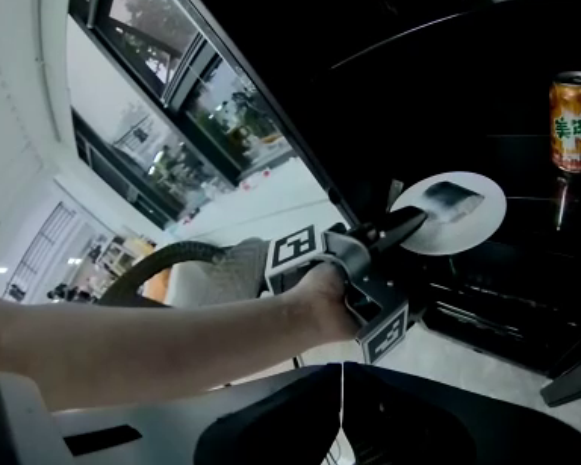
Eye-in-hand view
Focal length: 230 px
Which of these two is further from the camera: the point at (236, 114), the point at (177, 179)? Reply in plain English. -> The point at (177, 179) is more distant.
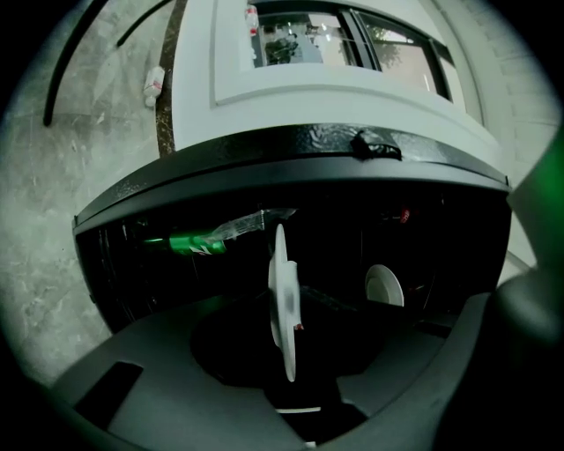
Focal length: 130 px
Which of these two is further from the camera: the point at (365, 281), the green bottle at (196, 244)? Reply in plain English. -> The point at (365, 281) is more distant.
